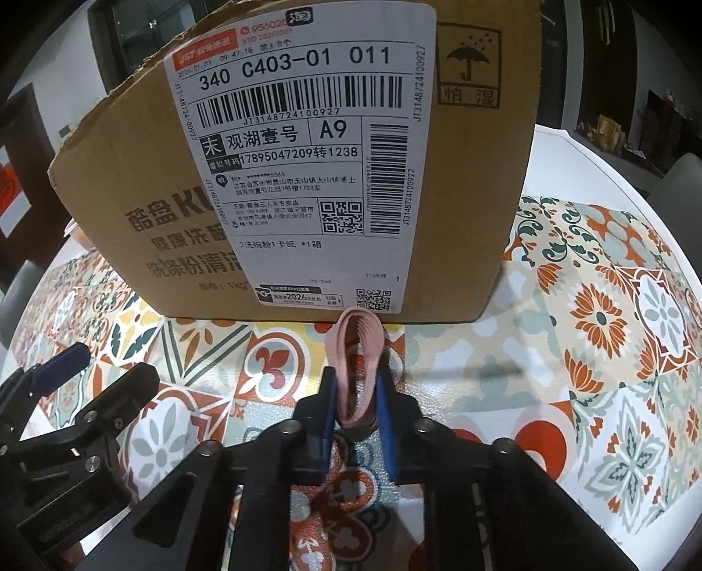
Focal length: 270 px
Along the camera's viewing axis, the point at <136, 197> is 3.2 inches out.
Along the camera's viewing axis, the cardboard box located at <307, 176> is 3.0 inches out.
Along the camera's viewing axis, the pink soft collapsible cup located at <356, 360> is 5.3 inches out.
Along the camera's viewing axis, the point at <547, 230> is 6.9 inches out.
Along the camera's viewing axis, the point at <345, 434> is 4.5 inches out.
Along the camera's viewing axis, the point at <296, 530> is 3.5 inches out.
